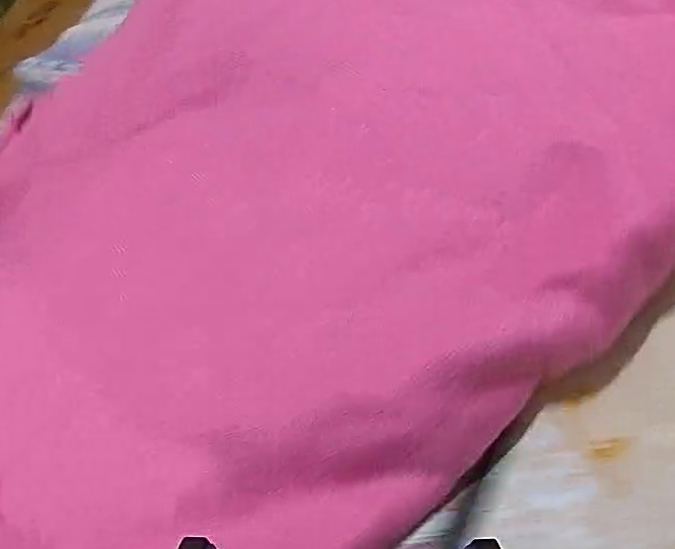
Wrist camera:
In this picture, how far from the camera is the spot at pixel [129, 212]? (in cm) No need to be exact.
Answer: approximately 18cm
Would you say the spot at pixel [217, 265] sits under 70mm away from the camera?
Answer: no
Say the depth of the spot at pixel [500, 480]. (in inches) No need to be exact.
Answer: approximately 5in
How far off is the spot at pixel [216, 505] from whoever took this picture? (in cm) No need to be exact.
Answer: approximately 12cm
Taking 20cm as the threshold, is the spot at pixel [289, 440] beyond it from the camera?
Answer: no
